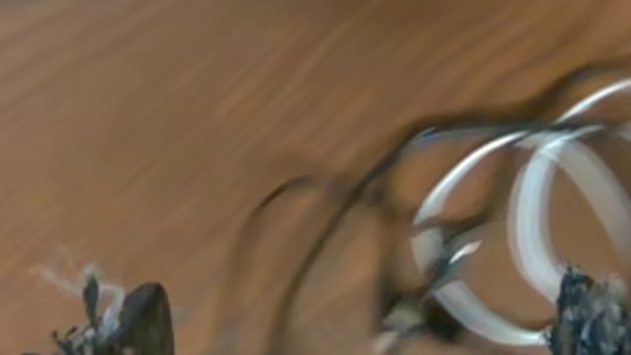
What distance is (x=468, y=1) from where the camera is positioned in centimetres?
37.1

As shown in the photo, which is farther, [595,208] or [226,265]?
[226,265]

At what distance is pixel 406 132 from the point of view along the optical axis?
363mm

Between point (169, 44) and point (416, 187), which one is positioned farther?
point (169, 44)

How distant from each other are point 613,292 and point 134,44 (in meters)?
0.302

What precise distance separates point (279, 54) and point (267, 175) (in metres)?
0.072

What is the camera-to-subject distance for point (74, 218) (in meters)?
0.389

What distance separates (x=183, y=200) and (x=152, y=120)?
5.2 centimetres

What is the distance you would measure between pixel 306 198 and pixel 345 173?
0.025m

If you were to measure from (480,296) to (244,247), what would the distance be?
127 mm

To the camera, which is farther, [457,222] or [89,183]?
[89,183]

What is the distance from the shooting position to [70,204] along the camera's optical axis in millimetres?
391

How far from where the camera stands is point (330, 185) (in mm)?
365

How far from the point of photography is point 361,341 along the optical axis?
0.346 m

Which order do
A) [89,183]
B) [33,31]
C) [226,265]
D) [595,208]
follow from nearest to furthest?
[595,208] → [226,265] → [89,183] → [33,31]

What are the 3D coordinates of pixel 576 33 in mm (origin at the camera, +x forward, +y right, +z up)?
(355, 145, 79)

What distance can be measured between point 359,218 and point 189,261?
9.6 centimetres

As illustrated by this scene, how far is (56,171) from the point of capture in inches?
15.62

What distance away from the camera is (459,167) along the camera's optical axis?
1.159 ft

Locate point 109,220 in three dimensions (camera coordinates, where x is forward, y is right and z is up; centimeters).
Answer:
(38.5, -11.5, -2.3)

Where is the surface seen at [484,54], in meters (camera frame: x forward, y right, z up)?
(0.363, 0.095, 0.069)

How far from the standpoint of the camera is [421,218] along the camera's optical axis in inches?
13.86

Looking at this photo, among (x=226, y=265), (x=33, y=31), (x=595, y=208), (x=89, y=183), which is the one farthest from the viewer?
(x=33, y=31)
